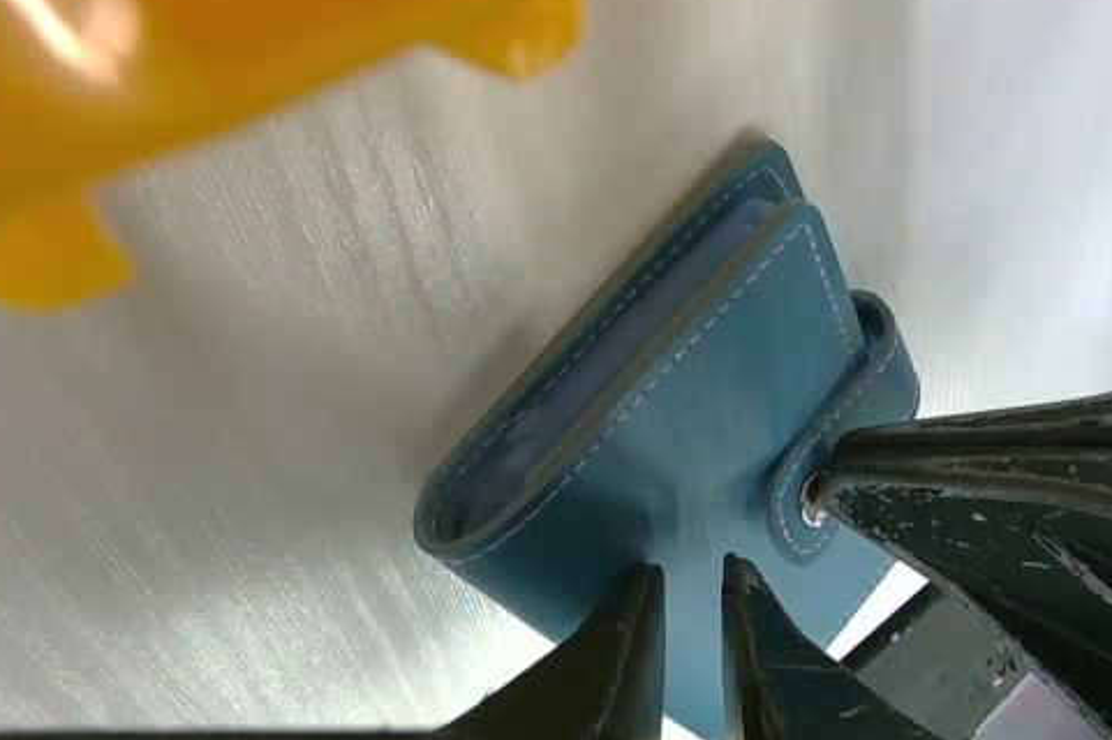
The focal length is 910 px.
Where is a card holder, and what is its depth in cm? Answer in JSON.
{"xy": [664, 435], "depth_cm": 13.4}
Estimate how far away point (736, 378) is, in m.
0.138
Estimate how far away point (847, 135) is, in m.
0.153
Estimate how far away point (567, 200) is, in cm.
12.1
